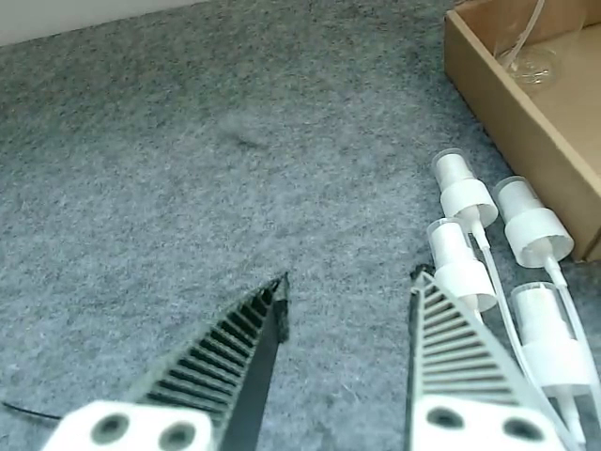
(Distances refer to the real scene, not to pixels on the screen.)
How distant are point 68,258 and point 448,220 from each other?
8.51 inches

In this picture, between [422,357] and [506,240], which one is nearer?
[422,357]

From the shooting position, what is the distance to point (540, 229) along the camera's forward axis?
0.18 metres

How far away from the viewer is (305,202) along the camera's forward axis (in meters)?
0.24

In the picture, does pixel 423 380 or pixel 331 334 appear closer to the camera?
pixel 423 380

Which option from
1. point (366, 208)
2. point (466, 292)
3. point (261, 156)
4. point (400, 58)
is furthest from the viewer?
point (400, 58)

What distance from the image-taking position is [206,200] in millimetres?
257

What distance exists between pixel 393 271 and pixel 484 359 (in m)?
0.12

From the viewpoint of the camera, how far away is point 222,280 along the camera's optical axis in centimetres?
22.4

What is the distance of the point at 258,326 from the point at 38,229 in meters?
0.22

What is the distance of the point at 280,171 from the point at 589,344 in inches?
6.89

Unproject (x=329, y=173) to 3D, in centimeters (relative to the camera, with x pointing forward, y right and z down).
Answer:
(24.9, 1.7, -3.0)

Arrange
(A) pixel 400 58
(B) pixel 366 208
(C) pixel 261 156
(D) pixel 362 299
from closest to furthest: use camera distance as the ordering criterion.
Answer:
(D) pixel 362 299 → (B) pixel 366 208 → (C) pixel 261 156 → (A) pixel 400 58

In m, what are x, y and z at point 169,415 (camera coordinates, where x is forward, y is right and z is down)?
(0.077, -0.024, 0.035)

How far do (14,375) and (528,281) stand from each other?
0.26 metres

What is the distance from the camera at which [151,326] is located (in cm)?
21.8

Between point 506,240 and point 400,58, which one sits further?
point 400,58

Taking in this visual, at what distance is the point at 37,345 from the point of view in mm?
225

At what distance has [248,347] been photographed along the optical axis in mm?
104

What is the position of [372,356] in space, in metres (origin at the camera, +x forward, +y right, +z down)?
(0.188, 0.032, 0.059)

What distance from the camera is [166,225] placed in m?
0.25

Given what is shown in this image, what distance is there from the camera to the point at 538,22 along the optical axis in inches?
10.13

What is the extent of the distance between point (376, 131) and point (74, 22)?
0.32 metres
